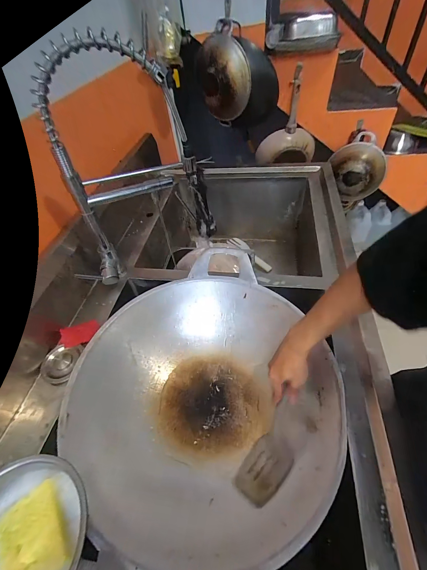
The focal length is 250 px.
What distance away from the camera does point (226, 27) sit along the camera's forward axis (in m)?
1.132

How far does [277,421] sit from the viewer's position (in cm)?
50.1

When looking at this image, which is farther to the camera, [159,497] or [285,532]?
[159,497]

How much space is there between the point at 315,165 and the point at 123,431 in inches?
42.71

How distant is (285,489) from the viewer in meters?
0.408

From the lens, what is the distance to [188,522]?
0.401 metres

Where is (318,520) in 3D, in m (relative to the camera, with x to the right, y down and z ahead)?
(0.143, 0.320, 0.346)

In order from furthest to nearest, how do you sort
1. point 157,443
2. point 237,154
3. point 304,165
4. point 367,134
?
point 237,154
point 367,134
point 304,165
point 157,443

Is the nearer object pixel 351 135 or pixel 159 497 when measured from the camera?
pixel 159 497

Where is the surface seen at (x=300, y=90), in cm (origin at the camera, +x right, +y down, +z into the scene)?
(39.9, -88.9, 116.0)

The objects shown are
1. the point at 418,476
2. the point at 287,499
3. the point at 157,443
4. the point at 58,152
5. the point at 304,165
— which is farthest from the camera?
the point at 304,165

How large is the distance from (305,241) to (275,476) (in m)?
1.004

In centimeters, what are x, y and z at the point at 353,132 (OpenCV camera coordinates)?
(69.4, -75.6, 125.5)

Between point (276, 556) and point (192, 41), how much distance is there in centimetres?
159.4

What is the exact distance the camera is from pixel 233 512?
1.347 ft

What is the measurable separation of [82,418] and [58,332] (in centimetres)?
19.3

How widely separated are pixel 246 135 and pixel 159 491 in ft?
5.153

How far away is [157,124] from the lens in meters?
1.161

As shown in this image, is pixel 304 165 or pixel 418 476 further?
pixel 304 165

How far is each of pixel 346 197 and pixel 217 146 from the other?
0.814 m

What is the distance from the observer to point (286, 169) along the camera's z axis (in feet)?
3.267

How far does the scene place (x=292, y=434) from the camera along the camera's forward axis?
0.471 m

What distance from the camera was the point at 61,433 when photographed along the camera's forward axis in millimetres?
440
